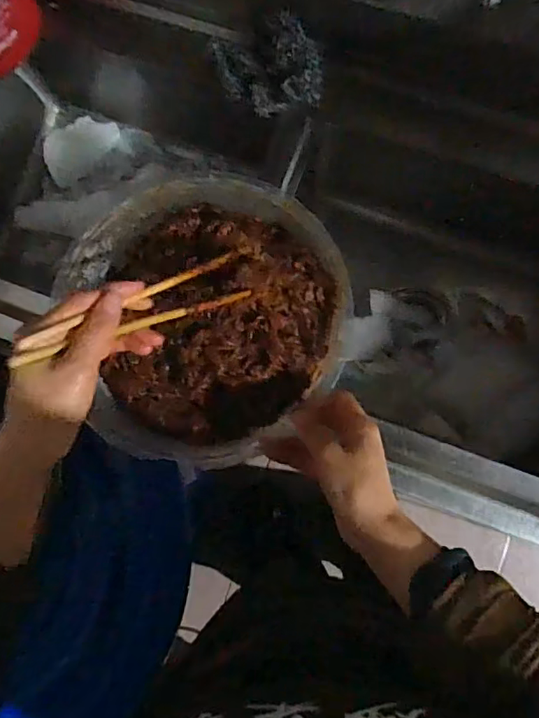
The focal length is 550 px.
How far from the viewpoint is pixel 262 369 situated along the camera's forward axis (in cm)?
51.8

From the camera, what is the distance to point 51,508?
2.254 feet

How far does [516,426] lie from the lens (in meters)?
0.734

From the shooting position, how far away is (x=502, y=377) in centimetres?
76.1

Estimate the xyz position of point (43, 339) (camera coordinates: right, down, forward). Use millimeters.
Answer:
(-154, -13, 372)

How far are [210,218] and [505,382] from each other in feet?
1.565

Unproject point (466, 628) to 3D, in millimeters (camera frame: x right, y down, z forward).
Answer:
(122, 166, 341)

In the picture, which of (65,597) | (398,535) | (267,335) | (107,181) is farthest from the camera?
(107,181)

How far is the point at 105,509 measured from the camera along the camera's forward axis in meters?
0.705

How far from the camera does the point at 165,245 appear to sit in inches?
21.50

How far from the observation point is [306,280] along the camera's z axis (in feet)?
1.680

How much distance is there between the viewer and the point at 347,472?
42.1 centimetres

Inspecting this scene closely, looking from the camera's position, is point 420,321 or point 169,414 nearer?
point 169,414

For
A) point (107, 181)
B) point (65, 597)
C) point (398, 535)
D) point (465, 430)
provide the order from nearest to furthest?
point (398, 535), point (65, 597), point (465, 430), point (107, 181)

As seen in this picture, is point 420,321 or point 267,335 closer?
point 267,335

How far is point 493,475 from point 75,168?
28.20 inches

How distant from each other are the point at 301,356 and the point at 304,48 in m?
0.347

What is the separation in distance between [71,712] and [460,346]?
67.9cm

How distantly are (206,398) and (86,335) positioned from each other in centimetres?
16.8

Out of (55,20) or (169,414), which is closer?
(169,414)

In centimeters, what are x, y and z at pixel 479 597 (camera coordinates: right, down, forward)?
(13.3, 15.1, 35.0)

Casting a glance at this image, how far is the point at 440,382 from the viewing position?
0.786 m

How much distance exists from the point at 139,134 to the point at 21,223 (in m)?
0.225
